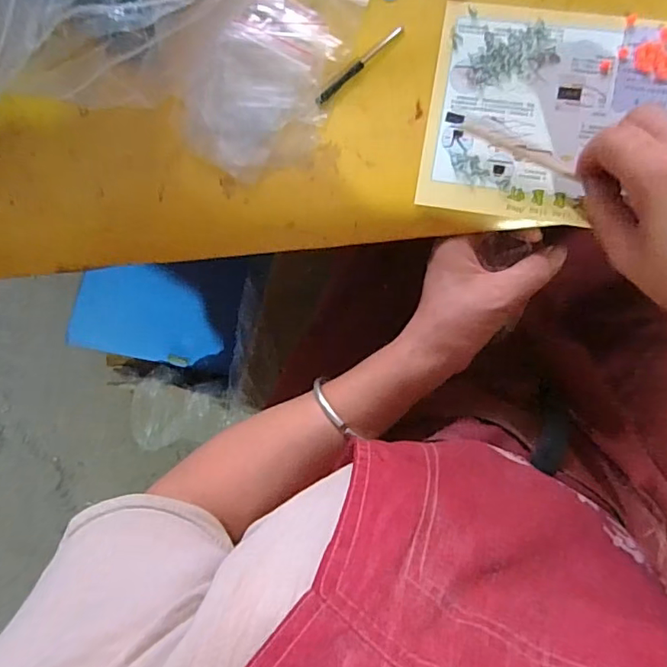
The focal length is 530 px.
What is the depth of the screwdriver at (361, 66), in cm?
36.2
